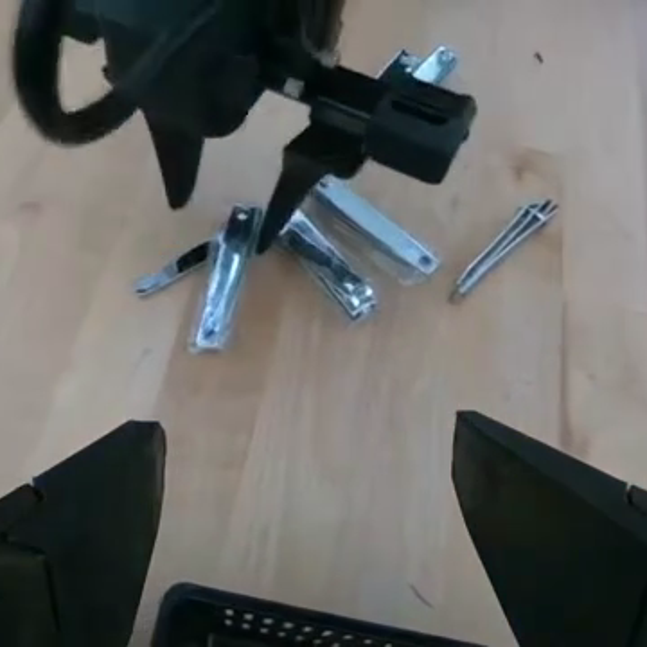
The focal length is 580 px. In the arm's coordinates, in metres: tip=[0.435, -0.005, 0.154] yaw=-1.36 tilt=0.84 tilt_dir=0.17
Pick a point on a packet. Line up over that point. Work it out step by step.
Packet: pixel (369, 223)
Spot straight below the gripper: (260, 546)
Gap right in the image ≈ 0.057 m
Gap up in the image ≈ 0.162 m
Image right, in the arm's axes = (cos(yaw), sin(yaw)) = (cos(-1.36), sin(-1.36)) = (0.209, -0.978)
Image up, in the arm's axes = (-sin(yaw), cos(yaw)) = (0.978, 0.209)
Move = gap right · image right + gap up · image up = 0.057 · (0.209, -0.978) + 0.162 · (0.978, 0.209) = (0.170, -0.022) m
Target = tip + move = (0.435, -0.005) + (0.170, -0.022) = (0.605, -0.027) m
Length of the move = √(0.170² + (-0.022)²) = 0.171 m
Lined up before the move (within 0.02 m)? 0.171 ≥ 0.02, so no
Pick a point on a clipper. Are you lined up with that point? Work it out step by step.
Clipper: pixel (225, 281)
Spot straight below the gripper: (260, 546)
Gap right in the image ≈ -0.019 m
Gap up in the image ≈ 0.124 m
Image right, in the arm's axes = (cos(yaw), sin(yaw)) = (cos(-1.36), sin(-1.36)) = (0.209, -0.978)
Image up, in the arm's axes = (-sin(yaw), cos(yaw)) = (0.978, 0.209)
Move = gap right · image right + gap up · image up = -0.019 · (0.209, -0.978) + 0.124 · (0.978, 0.209) = (0.117, 0.044) m
Target = tip + move = (0.435, -0.005) + (0.117, 0.044) = (0.552, 0.039) m
Length of the move = √(0.117² + 0.044²) = 0.125 m
Lined up (within 0.02 m)? 0.125 ≥ 0.02, so no
